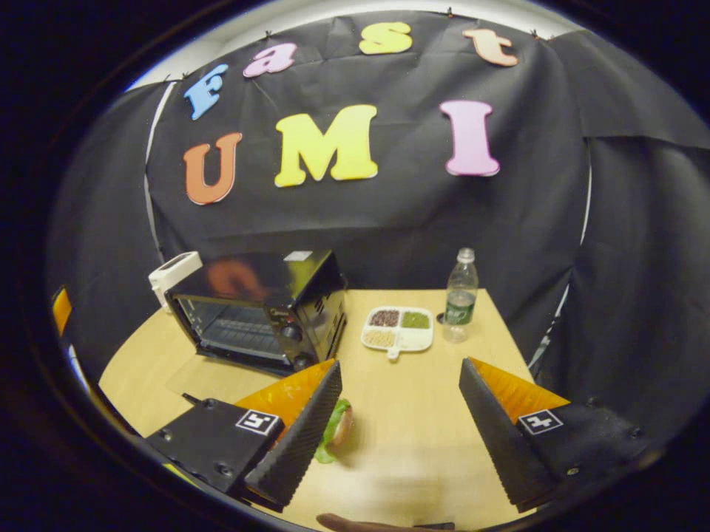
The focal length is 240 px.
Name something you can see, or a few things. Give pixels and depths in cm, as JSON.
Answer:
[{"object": "capped bottle", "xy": [461, 297], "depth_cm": 41.5}, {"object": "food", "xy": [337, 432], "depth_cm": 23.5}, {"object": "wooden table", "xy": [420, 384], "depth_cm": 36.4}, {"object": "divided white tray", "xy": [399, 328], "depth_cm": 51.5}]

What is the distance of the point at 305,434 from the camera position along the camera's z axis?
2.83 inches

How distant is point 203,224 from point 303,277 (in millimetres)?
647

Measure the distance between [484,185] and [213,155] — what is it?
964mm

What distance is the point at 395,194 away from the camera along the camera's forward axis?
695 millimetres

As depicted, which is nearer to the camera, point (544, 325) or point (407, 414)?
point (407, 414)

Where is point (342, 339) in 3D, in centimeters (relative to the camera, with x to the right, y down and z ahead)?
(-3.3, 18.9, 52.4)

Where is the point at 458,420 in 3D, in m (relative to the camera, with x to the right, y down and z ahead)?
(0.149, 0.275, 0.271)

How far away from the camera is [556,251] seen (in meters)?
0.61

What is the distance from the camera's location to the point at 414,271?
0.78 meters

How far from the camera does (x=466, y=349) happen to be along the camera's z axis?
1.399 ft

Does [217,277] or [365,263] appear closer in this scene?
[217,277]

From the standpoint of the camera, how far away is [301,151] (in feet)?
2.28

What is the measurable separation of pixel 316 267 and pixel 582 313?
34.84 inches

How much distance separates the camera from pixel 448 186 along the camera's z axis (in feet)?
2.13

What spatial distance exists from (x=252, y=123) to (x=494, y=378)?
98.2 cm

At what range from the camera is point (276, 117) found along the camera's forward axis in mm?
654

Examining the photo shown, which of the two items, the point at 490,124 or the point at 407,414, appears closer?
the point at 407,414
